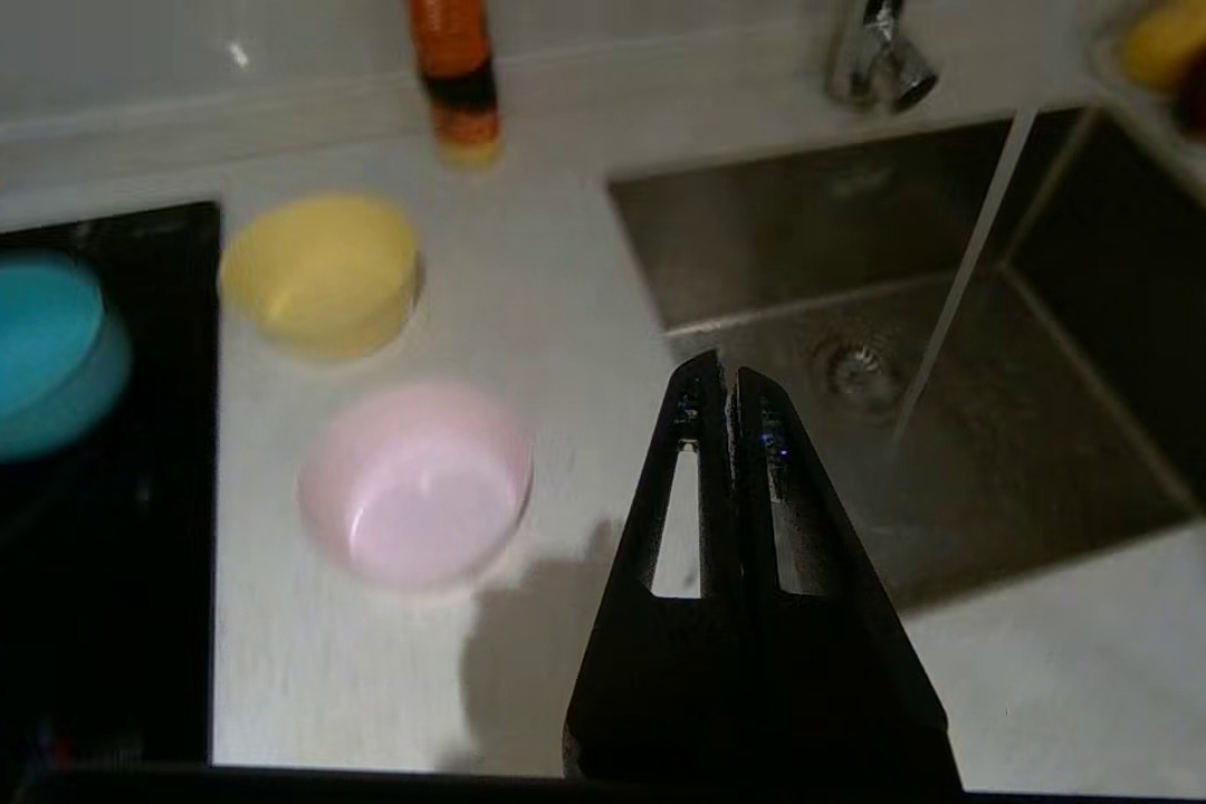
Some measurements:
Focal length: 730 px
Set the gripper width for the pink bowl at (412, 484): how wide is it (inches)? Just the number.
4.5
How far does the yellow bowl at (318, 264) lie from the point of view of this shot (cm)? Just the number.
50.3
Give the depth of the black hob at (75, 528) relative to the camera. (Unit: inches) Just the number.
15.6
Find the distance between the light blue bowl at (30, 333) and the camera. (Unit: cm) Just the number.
45.0
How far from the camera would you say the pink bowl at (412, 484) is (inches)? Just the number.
16.5
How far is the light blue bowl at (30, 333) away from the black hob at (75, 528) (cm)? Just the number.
14.4
